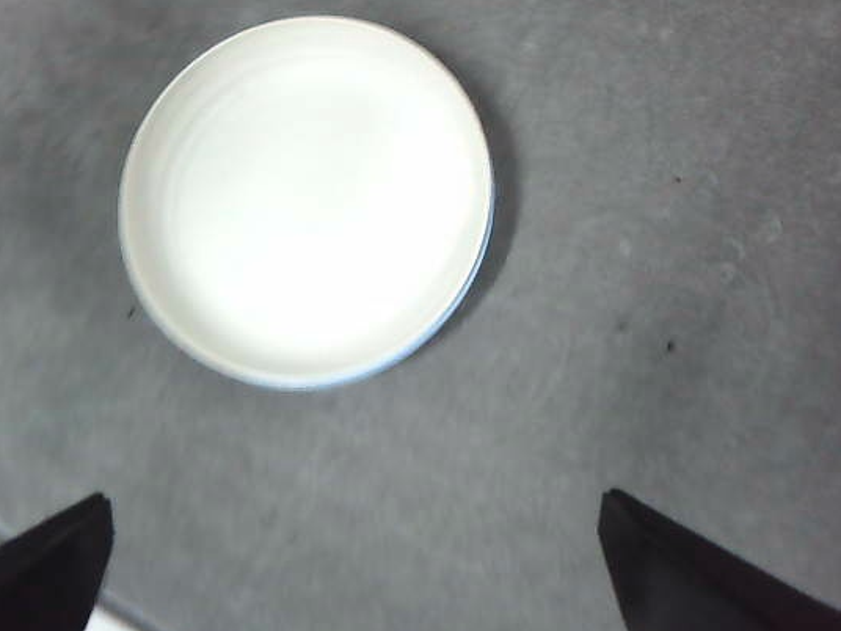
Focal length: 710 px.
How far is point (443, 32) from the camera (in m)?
0.41
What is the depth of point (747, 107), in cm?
36.0
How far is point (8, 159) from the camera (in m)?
0.46
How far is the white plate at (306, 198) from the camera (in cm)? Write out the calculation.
Actual size: about 20.6 cm
Opposite edges: (118, 203), (493, 203)
Apparent size = 493 - 118 = 375 px
Distance from the camera = focal length * actual size / apparent size = 710 * 20.6 / 375 = 39.0 cm
